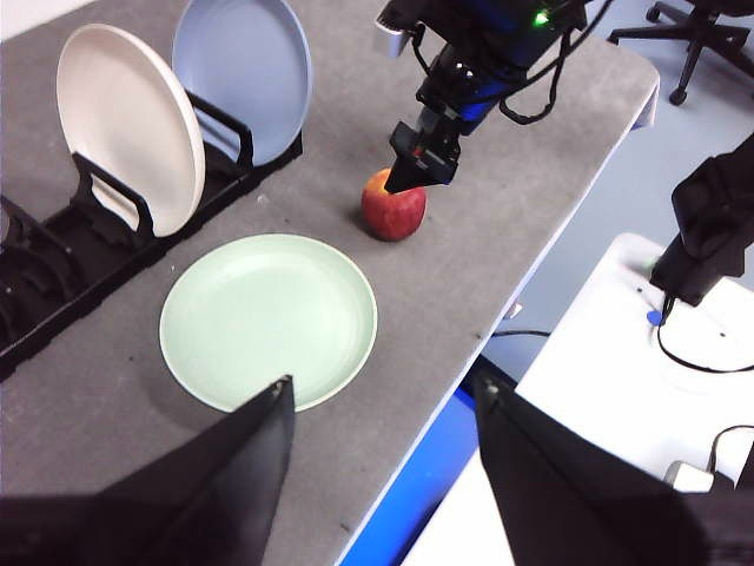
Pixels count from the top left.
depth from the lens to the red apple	562 mm
